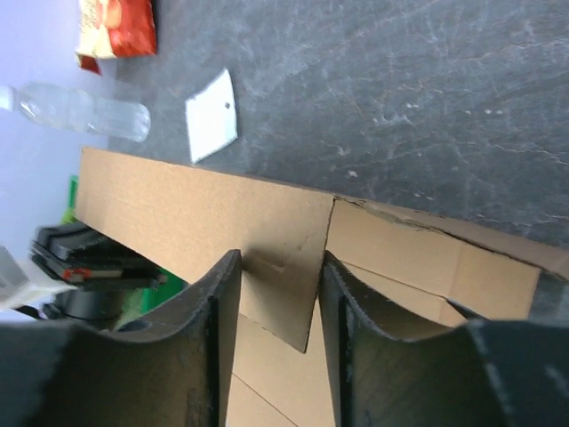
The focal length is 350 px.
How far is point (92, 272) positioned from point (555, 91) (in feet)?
1.177

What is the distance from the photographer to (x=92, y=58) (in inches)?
26.71

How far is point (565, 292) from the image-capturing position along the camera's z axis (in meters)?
0.216

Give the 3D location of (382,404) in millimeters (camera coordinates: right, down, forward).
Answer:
(18, 34, 62)

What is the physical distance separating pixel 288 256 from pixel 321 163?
0.223 meters

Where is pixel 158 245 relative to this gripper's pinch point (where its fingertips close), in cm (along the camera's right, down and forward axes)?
(-7.0, 0.0, 5.3)

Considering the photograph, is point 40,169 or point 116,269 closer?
point 116,269

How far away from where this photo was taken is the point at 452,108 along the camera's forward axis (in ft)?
0.866

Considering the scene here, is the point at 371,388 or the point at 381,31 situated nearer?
the point at 371,388

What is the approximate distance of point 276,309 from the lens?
139 mm

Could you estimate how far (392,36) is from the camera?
0.978 feet

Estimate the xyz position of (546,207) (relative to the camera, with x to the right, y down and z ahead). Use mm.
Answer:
(171, -4, 223)

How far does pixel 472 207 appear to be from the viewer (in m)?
0.253

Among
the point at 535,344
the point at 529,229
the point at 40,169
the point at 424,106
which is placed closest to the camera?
the point at 535,344

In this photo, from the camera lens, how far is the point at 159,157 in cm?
56.7

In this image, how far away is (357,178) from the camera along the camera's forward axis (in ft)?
1.044

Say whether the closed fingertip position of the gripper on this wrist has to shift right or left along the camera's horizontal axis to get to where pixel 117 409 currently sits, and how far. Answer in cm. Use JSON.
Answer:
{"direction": "left", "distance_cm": 1.9}

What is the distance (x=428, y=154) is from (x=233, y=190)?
18.4 cm

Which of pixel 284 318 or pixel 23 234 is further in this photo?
pixel 23 234

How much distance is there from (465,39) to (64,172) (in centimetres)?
77.1

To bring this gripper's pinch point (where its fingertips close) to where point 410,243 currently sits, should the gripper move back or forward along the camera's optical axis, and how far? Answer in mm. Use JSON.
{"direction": "forward", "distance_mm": 131}

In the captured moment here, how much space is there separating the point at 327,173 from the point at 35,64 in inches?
26.33

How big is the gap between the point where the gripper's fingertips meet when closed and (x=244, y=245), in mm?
16

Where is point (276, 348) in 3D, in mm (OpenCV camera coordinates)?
(-7, 145, 376)

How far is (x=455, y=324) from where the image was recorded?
0.821ft

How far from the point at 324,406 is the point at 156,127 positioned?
1.584ft

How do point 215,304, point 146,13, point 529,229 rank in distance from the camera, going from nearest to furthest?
point 215,304 → point 529,229 → point 146,13
